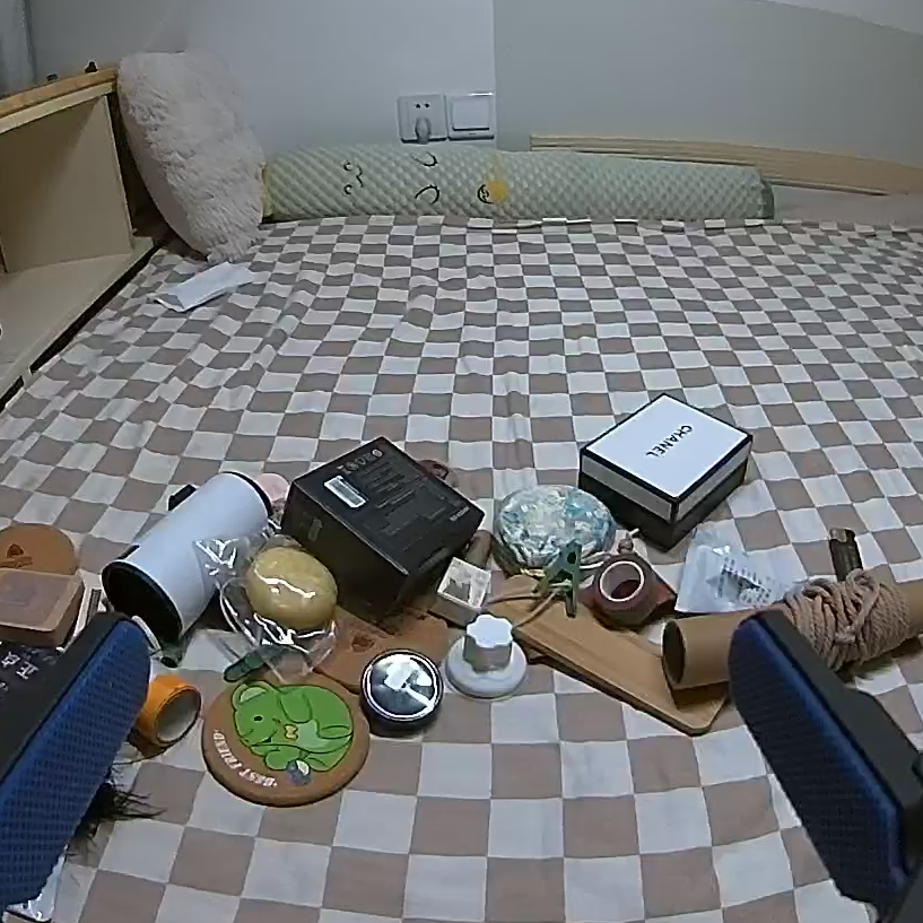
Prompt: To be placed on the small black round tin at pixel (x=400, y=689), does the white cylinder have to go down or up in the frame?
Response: Down.

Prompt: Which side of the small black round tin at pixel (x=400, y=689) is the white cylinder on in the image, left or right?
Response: Left.

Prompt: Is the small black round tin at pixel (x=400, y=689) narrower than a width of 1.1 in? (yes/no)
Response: No.

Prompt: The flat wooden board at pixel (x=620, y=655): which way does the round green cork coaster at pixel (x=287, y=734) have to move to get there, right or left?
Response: Right.

